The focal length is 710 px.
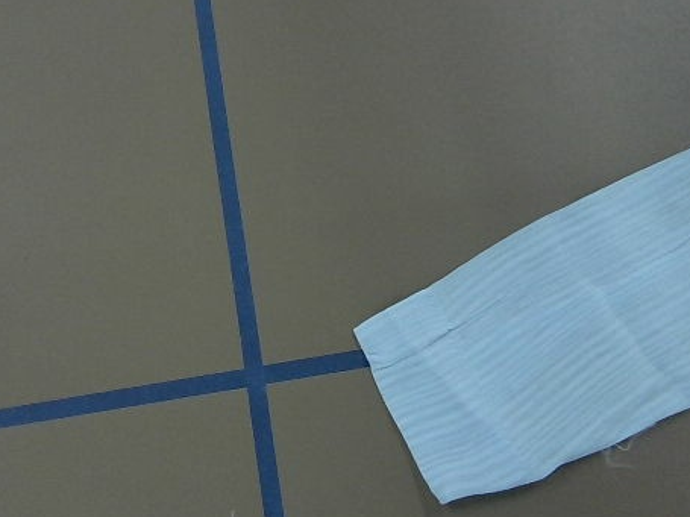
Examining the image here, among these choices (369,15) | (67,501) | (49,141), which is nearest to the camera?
(67,501)

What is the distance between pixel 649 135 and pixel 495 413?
0.19m

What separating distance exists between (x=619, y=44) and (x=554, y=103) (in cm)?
5.7

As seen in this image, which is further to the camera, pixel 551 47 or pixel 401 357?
pixel 551 47

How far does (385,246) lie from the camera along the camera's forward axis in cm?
39.4

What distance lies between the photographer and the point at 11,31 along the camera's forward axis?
1.351ft

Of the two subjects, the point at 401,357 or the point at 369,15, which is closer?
the point at 401,357

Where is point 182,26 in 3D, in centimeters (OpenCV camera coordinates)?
(-9.8, -14.0, 41.9)

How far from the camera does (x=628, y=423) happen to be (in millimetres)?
377

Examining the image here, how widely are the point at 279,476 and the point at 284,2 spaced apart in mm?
276

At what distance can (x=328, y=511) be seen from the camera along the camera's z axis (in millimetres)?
360

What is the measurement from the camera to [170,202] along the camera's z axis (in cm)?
39.3

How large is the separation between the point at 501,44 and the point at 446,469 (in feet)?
0.81

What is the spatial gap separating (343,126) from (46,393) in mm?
220

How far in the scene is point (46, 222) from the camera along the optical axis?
1.267ft

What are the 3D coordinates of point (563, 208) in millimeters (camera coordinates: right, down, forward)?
(122, -28, 404)

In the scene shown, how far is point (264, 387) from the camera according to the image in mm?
373

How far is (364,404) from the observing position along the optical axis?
374 millimetres

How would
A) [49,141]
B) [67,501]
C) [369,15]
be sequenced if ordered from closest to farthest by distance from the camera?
[67,501], [49,141], [369,15]

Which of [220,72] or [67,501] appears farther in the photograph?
[220,72]

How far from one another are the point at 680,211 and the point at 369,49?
200 mm

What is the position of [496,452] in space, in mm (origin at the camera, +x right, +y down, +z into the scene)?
(77, 99, 368)

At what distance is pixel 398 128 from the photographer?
0.41 m
